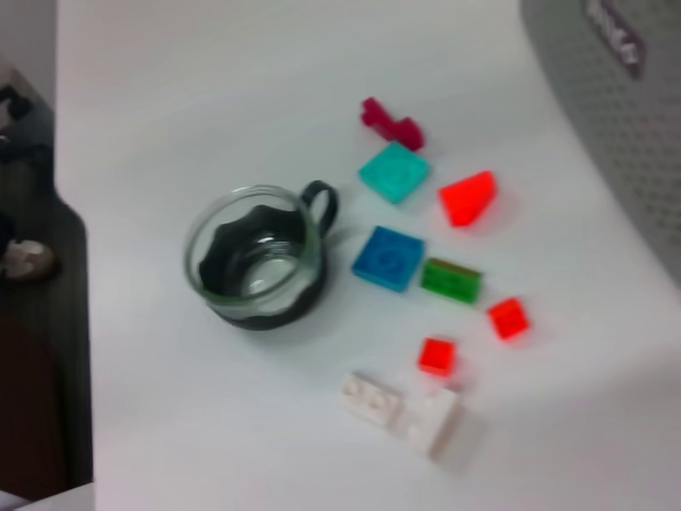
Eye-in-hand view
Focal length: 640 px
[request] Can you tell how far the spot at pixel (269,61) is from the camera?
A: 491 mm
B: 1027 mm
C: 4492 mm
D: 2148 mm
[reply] A
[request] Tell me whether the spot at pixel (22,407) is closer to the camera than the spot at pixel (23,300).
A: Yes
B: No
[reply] A
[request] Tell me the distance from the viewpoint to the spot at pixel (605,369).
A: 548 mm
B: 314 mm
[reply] B
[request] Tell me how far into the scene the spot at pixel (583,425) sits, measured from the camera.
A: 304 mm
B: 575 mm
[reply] A
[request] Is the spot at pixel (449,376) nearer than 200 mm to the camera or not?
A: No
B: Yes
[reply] A
